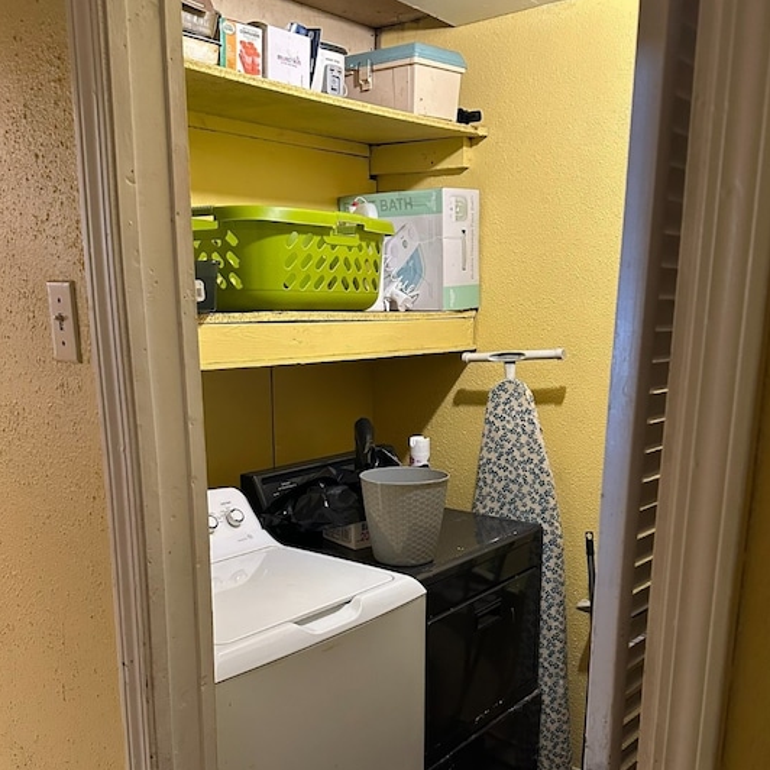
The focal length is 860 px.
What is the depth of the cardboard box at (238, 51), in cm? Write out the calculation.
Edges: (241, 23), (241, 74)
True span ≈ 11.1 cm
Apparent span = 74 - 23 = 51 px
Depth = focal length · true span / apparent span = 860 · 11.1 / 51 = 187.2 cm
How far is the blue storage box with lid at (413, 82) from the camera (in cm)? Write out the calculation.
Edges: (345, 65), (461, 87)
True span ≈ 30.8 cm
Apparent span = √((461 - 345)² + (87 - 65)²) = 118 px
Depth = focal length · true span / apparent span = 860 · 30.8 / 118 = 224.5 cm
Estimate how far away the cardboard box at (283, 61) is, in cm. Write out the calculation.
Edges: (285, 28), (285, 84)
True span ≈ 12.8 cm
Apparent span = 84 - 28 = 56 px
Depth = focal length · true span / apparent span = 860 · 12.8 / 56 = 196.6 cm
